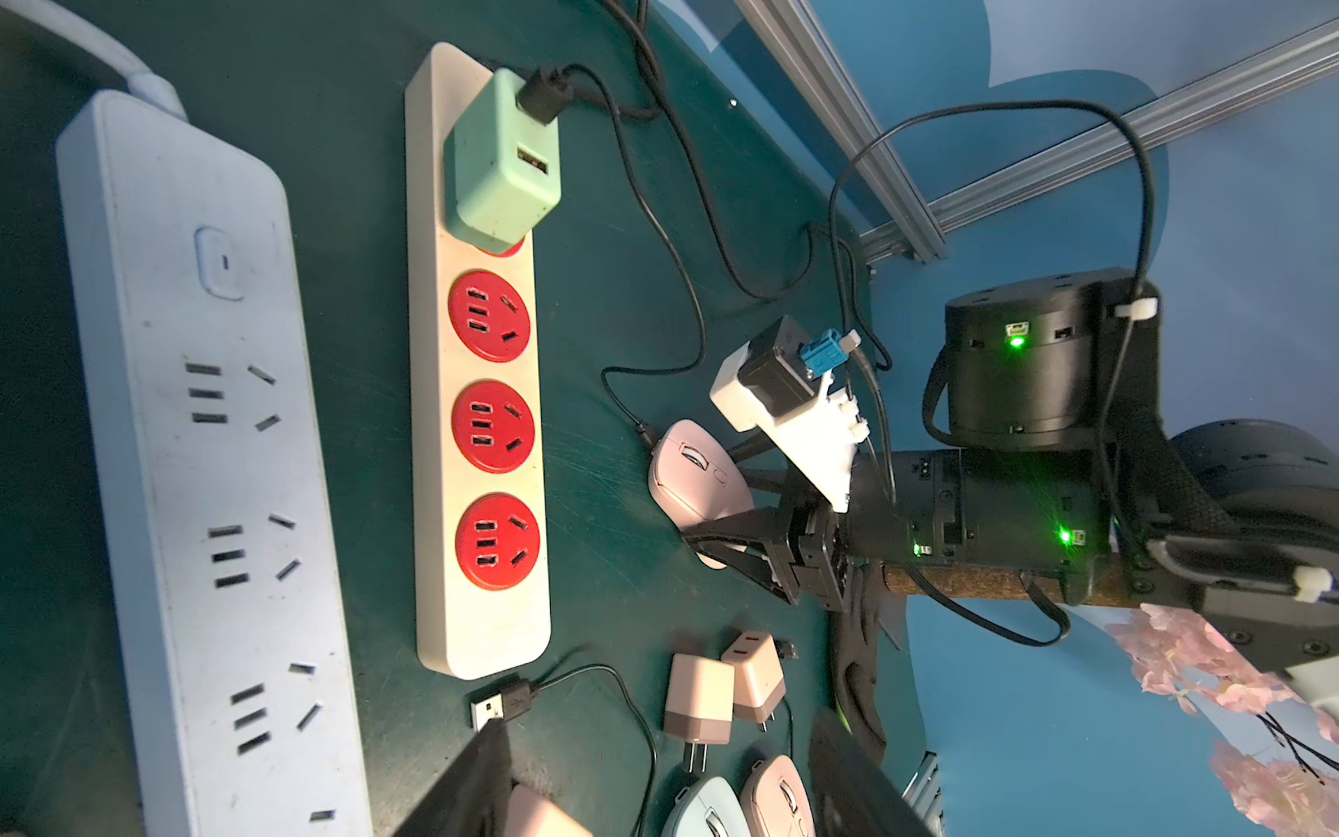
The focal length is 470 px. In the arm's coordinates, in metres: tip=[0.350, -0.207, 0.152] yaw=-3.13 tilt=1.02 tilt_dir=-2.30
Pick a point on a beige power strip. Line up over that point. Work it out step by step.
Beige power strip: at (481, 545)
Spot straight below the gripper: (425, 653)
Error right in the image ≈ 0.012 m
Error up in the image ≈ 0.037 m
Image right, in the arm's axes = (cos(yaw), sin(yaw)) = (cos(-3.13), sin(-3.13)) = (-1.000, -0.012)
Image up, in the arm's axes = (-sin(yaw), cos(yaw)) = (0.012, -1.000)
Move = error right × image right + error up × image up = 0.012 × (-1.000, -0.012) + 0.037 × (0.012, -1.000) = (-0.012, -0.037) m
New position = tip + move = (0.350, -0.207) + (-0.012, -0.037) = (0.338, -0.244) m
Length of the move = √((-0.012)² + (-0.037)²) = 0.039 m
Already lined up (within 0.02 m)? 0.039 ≥ 0.02, so no
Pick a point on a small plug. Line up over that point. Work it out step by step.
Small plug: at (546, 94)
Spot straight below the gripper: (425, 653)
Error right in the image ≈ -0.006 m, ignoring height (the point only appears right of the landing spot because of the viewpoint)
Error up in the image ≈ 0.175 m
Image right, in the arm's axes = (cos(yaw), sin(yaw)) = (cos(-3.13), sin(-3.13)) = (-1.000, -0.012)
Image up, in the arm's axes = (-sin(yaw), cos(yaw)) = (0.012, -1.000)
Move = error right × image right + error up × image up = -0.006 × (-1.000, -0.012) + 0.175 × (0.012, -1.000) = (0.008, -0.175) m
New position = tip + move = (0.350, -0.207) + (0.008, -0.175) = (0.358, -0.382) m
Length of the move = √(0.008² + (-0.175)²) = 0.175 m
Already lined up (within 0.02 m)? 0.175 ≥ 0.02, so no
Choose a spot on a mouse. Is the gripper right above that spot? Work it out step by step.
Mouse: at (694, 480)
Spot straight below the gripper: (425, 653)
Error right in the image ≈ 0.156 m
Error up in the image ≈ 0.078 m
Image right, in the arm's axes = (cos(yaw), sin(yaw)) = (cos(-3.13), sin(-3.13)) = (-1.000, -0.012)
Image up, in the arm's axes = (-sin(yaw), cos(yaw)) = (0.012, -1.000)
Move = error right × image right + error up × image up = 0.156 × (-1.000, -0.012) + 0.078 × (0.012, -1.000) = (-0.155, -0.080) m
New position = tip + move = (0.350, -0.207) + (-0.155, -0.080) = (0.195, -0.287) m
Length of the move = √((-0.155)² + (-0.080)²) = 0.174 m
Lined up (within 0.02 m)? 0.174 ≥ 0.02, so no
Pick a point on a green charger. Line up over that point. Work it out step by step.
Green charger: at (504, 172)
Spot straight below the gripper: (425, 653)
Error right in the image ≈ -0.012 m, ignoring height (the point only appears right of the landing spot because of the viewpoint)
Error up in the image ≈ 0.151 m
Image right, in the arm's axes = (cos(yaw), sin(yaw)) = (cos(-3.13), sin(-3.13)) = (-1.000, -0.012)
Image up, in the arm's axes = (-sin(yaw), cos(yaw)) = (0.012, -1.000)
Move = error right × image right + error up × image up = -0.012 × (-1.000, -0.012) + 0.151 × (0.012, -1.000) = (0.014, -0.151) m
New position = tip + move = (0.350, -0.207) + (0.014, -0.151) = (0.364, -0.358) m
Length of the move = √(0.014² + (-0.151)²) = 0.152 m
Already lined up (within 0.02 m)? 0.152 ≥ 0.02, so no
